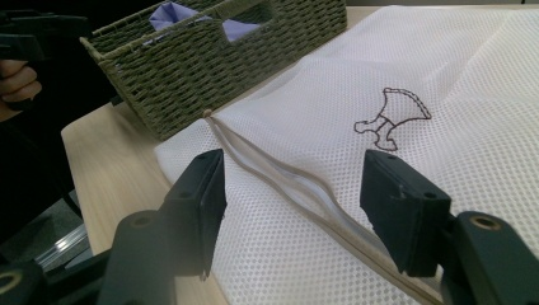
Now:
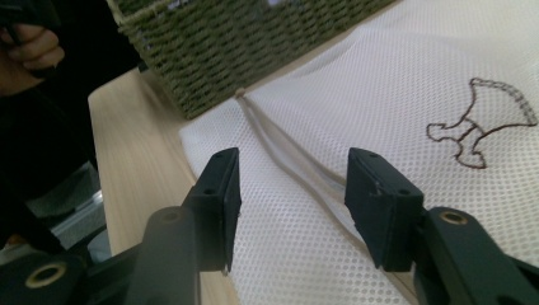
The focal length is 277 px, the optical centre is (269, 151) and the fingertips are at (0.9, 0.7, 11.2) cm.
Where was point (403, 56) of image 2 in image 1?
[338, 76]
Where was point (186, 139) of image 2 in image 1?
[160, 154]
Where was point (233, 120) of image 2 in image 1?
[202, 135]
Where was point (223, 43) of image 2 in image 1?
[190, 74]
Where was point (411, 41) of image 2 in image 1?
[343, 65]
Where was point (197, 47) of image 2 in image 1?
[168, 77]
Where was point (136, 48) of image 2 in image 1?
[113, 81]
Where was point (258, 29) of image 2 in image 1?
[220, 61]
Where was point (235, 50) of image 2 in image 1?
[202, 79]
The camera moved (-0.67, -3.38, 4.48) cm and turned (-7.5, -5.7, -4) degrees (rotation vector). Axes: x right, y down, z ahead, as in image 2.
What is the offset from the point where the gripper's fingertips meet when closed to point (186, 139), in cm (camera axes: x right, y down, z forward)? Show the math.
Match in image 1: (160, 154)
Lens distortion: small
Corrected for the turn = (160, 154) rotated by (7.5, 5.7, 4) degrees = (191, 112)
Shift in y = 112 − 139 = -27 px
Pixels from centre = 112 − 151 = -39 px
Depth = (focal length × move down − pixels from centre × move ahead) ÷ shift = (277 × (-3.38) − (-39) × 4.48) ÷ (-27) = (-936.26 − (-174.72)) ÷ (-27) = -761.54 ÷ (-27) = 28.2 cm
Right of the camera = (x − centre x) × depth ÷ focal length = (186 − 269) × 28.2 ÷ 277 = -8.4 cm
Down from the camera = (y − centre y) × depth ÷ focal length = (139 − 151) × 28.2 ÷ 277 = -1.2 cm
Offset = (right, down, depth) − fingertips = (-8.4, -1.2, 28.2) − (0.9, 0.7, 11.2) = (-9.3, -1.9, 17.0) cm
Would the fingertips close on that exact spot? no
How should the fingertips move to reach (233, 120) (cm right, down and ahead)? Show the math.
Match in image 1: (202, 135)
Lens distortion: small
Corrected for the turn = (202, 135) rotated by (7.5, 5.7, 4) degrees = (232, 95)
Shift in y = 95 − 120 = -25 px
Pixels from centre = 95 − 151 = -56 px
Depth = (focal length × move down − pixels from centre × move ahead) ÷ shift = (277 × (-3.38) − (-56) × 4.48) ÷ (-25) = (-936.26 − (-250.88)) ÷ (-25) = -685.38 ÷ (-25) = 27.4 cm
Right of the camera = (x − centre x) × depth ÷ focal length = (233 − 269) × 27.4 ÷ 277 = -3.6 cm
Down from the camera = (y − centre y) × depth ÷ focal length = (120 − 151) × 27.4 ÷ 277 = -3.1 cm
Offset = (right, down, depth) − fingertips = (-3.6, -3.1, 27.4) − (0.9, 0.7, 11.2) = (-4.5, -3.8, 16.2) cm
Would the fingertips close on that exact spot? no
